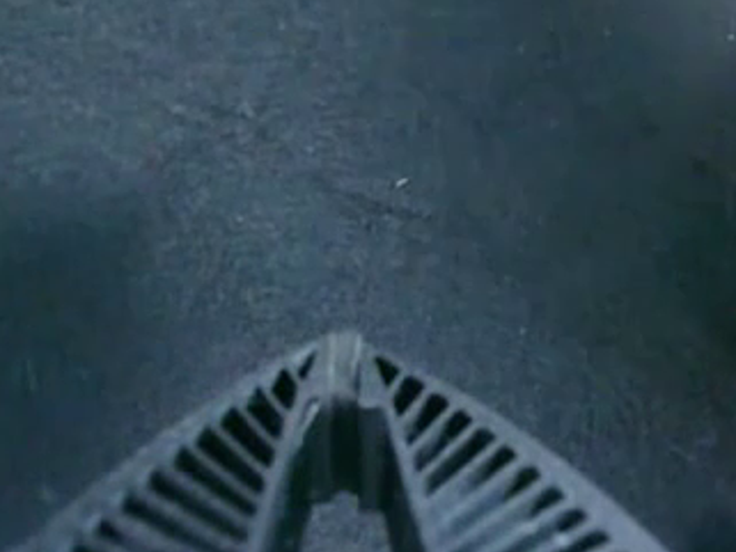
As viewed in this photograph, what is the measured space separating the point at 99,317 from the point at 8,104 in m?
0.05

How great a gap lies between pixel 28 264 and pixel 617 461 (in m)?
0.12

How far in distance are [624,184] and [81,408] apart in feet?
0.43

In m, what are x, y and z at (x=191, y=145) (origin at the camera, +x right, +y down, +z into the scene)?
(-0.036, -0.027, 0.217)

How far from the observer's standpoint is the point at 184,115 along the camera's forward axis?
220 mm

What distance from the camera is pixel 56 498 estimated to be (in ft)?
0.60

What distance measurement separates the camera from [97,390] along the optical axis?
7.61 inches

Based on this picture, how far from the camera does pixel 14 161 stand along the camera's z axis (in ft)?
0.68

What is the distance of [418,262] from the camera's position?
0.718 feet

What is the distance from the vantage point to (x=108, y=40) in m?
0.23

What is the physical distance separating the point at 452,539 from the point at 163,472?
2.8 centimetres

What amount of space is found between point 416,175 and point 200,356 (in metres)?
0.06

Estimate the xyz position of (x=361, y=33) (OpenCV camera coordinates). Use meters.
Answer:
(-0.002, -0.057, 0.240)

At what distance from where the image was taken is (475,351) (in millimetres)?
214

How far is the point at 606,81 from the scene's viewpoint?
25.3 centimetres

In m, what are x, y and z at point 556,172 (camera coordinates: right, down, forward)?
(0.044, -0.024, 0.239)

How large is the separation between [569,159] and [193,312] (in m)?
0.10

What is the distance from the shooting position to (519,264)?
226mm
